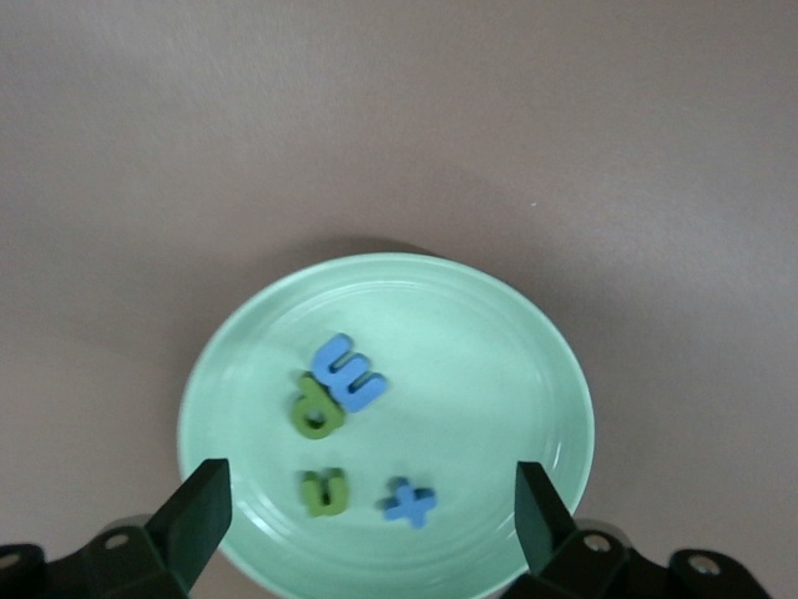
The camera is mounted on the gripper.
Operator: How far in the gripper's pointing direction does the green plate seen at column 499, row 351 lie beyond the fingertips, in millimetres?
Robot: 83mm
